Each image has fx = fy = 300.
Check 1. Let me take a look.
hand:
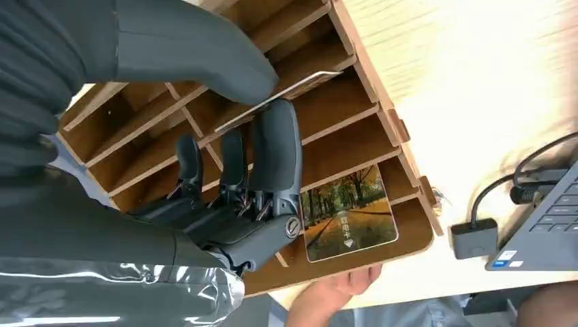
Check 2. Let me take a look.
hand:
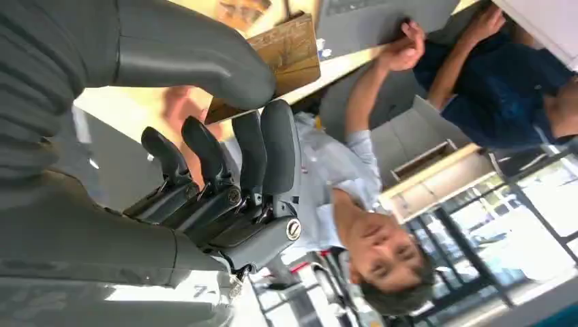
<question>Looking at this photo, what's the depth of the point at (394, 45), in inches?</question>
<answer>About 26.9 inches from the camera.</answer>
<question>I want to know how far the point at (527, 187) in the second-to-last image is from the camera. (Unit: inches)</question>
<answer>Around 12.3 inches.</answer>
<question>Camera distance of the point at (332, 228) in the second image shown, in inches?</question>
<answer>It's roughly 28.8 inches from the lens.</answer>
